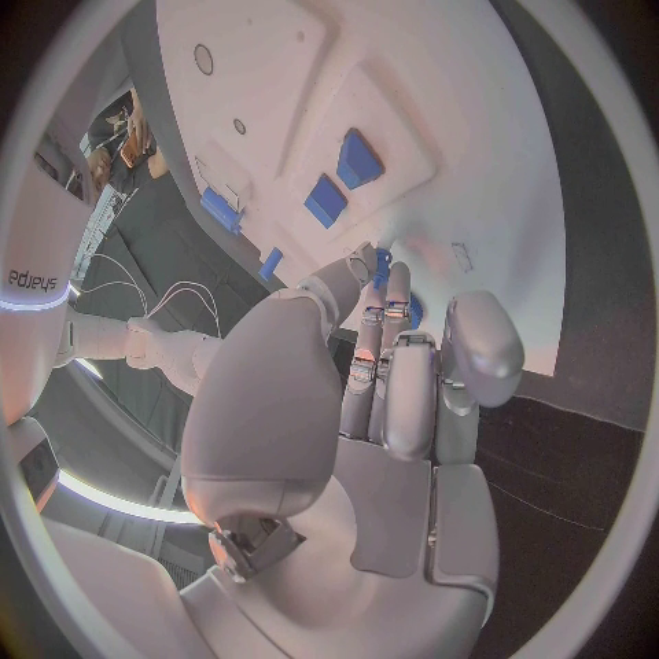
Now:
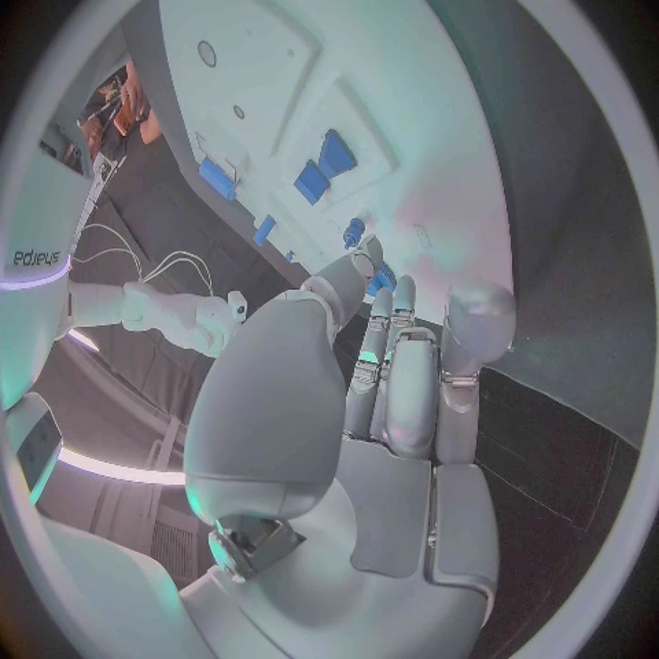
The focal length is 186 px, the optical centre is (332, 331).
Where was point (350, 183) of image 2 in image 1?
[375, 197]
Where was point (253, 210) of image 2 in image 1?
[258, 244]
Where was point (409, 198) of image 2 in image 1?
[449, 211]
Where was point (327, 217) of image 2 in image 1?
[342, 244]
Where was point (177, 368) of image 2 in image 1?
[184, 405]
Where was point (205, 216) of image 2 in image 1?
[212, 253]
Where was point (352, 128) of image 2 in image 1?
[379, 124]
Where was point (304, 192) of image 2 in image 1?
[316, 214]
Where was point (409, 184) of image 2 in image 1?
[450, 193]
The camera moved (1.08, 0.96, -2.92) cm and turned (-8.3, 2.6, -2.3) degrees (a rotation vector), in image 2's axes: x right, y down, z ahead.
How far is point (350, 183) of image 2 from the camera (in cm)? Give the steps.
In image 1: (375, 197)
Lens distortion: too large to triangulate
Estimated depth ≈ 11.9 cm
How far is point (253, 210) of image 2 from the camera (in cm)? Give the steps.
In image 1: (258, 244)
Lens distortion: too large to triangulate
Estimated depth ≈ 31.3 cm
